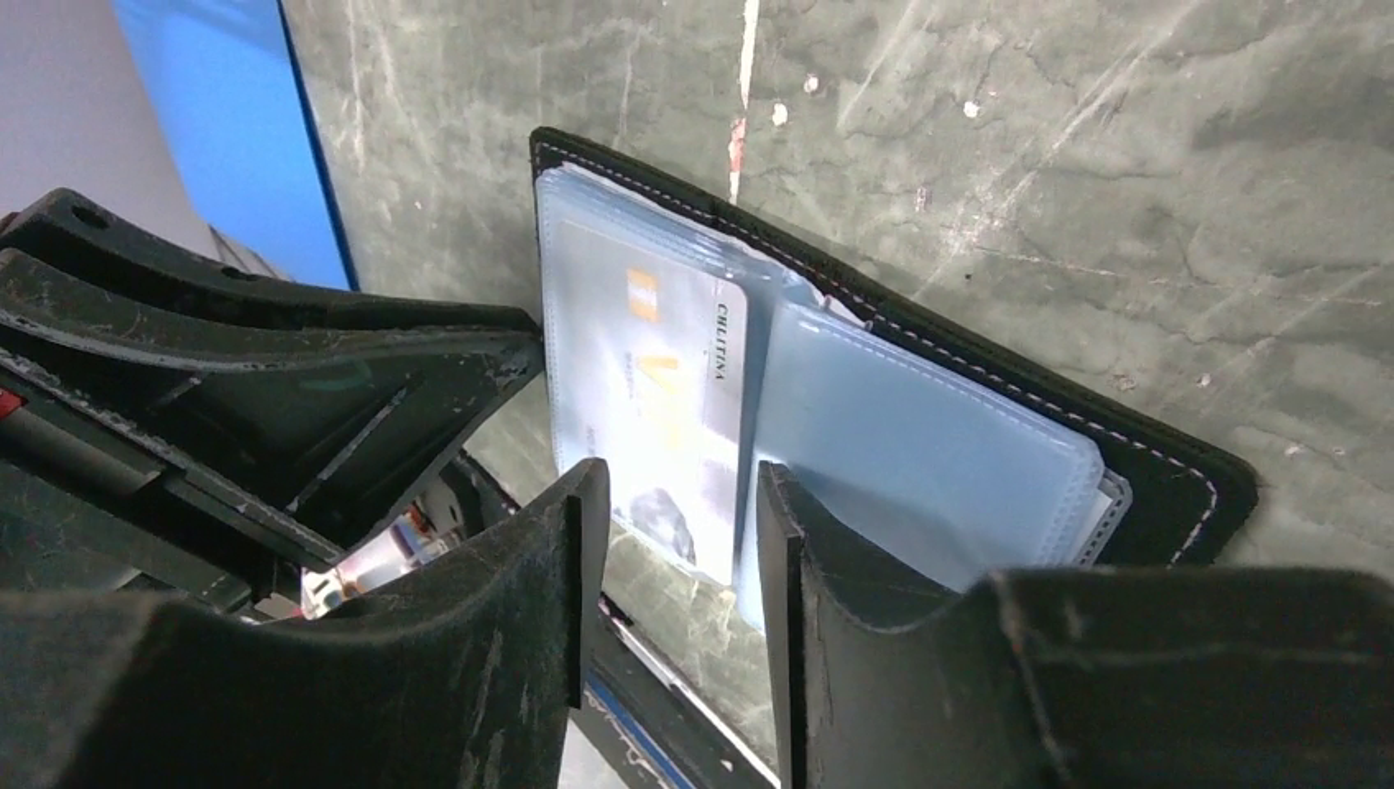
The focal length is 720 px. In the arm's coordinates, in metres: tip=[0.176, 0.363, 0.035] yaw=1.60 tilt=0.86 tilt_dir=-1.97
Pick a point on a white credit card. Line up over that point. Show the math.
White credit card: pixel (646, 316)
Where the gripper would land: (730, 453)
Offset right in the image ≈ -0.023 m
Offset up in the image ≈ 0.027 m
Image right, in the arm's axes = (cos(yaw), sin(yaw)) = (cos(1.60), sin(1.60)) = (-0.029, 1.000)
Image up, in the arm's axes = (-sin(yaw), cos(yaw)) = (-1.000, -0.029)
Move = offset right × image right + offset up × image up = -0.023 × (-0.029, 1.000) + 0.027 × (-1.000, -0.029) = (-0.026, -0.024) m
Goal = tip + move = (0.176, 0.363) + (-0.026, -0.024) = (0.150, 0.339) m
Distance to move = √((-0.026)² + (-0.024)²) = 0.035 m
Lined up before the move (within 0.02 m)? 0.035 ≥ 0.02, so no
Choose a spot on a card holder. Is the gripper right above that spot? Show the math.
Card holder: pixel (1192, 489)
Where the gripper would land: (730, 453)
Offset right in the image ≈ 0.080 m
Offset up in the image ≈ 0.033 m (as if seen from straight overhead; perspective puts the point's pixel below the landing spot)
Image right, in the arm's axes = (cos(yaw), sin(yaw)) = (cos(1.60), sin(1.60)) = (-0.029, 1.000)
Image up, in the arm's axes = (-sin(yaw), cos(yaw)) = (-1.000, -0.029)
Move = offset right × image right + offset up × image up = 0.080 × (-0.029, 1.000) + 0.033 × (-1.000, -0.029) = (-0.035, 0.079) m
Goal = tip + move = (0.176, 0.363) + (-0.035, 0.079) = (0.141, 0.442) m
Distance to move = √((-0.035)² + 0.079²) = 0.086 m
Lined up (within 0.02 m)? 0.086 ≥ 0.02, so no
